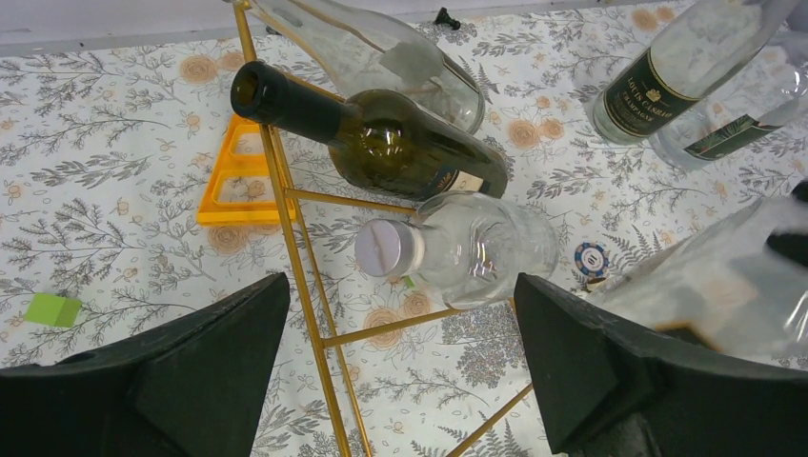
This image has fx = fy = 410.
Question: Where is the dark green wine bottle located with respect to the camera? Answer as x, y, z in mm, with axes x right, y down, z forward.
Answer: (0, -52, 282)

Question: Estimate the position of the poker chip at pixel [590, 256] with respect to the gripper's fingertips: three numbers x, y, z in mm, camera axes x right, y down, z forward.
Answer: (214, 9, 319)

